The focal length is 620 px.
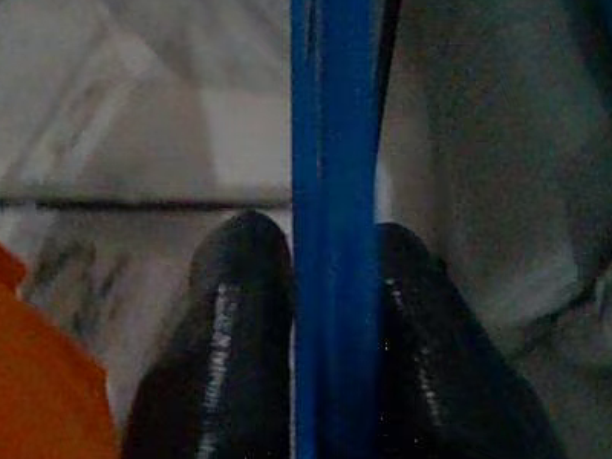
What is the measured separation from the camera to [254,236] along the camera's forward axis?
8.2cm

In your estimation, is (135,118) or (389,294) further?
(135,118)

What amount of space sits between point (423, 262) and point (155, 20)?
98.1 centimetres

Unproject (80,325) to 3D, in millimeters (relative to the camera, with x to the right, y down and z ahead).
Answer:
(-287, 121, 767)

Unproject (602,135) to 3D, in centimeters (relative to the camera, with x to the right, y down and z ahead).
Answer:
(17.2, -5.5, 37.5)

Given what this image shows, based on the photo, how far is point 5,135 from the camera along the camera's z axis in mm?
866

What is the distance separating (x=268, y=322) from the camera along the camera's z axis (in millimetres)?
68

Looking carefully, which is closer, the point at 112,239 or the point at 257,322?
the point at 257,322

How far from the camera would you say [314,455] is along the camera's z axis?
0.065 metres

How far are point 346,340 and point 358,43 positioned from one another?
3.0 cm

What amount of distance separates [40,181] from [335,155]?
867mm

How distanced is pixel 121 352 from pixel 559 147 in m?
0.570

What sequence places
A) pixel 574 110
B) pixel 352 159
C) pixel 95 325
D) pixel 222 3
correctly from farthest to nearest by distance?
1. pixel 222 3
2. pixel 95 325
3. pixel 574 110
4. pixel 352 159

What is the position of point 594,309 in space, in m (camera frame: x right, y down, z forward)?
(0.159, 0.044, 0.356)

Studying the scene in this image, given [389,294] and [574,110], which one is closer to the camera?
[389,294]

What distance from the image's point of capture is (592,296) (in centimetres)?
35.9

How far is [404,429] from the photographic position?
62 millimetres

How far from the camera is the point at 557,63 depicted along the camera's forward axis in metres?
0.408

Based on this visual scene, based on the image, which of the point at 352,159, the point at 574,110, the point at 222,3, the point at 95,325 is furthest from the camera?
the point at 222,3

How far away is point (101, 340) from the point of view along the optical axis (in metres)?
0.761

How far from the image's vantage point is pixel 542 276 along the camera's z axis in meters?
0.383

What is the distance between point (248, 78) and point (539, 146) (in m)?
0.595

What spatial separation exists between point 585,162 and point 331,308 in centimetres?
35.5
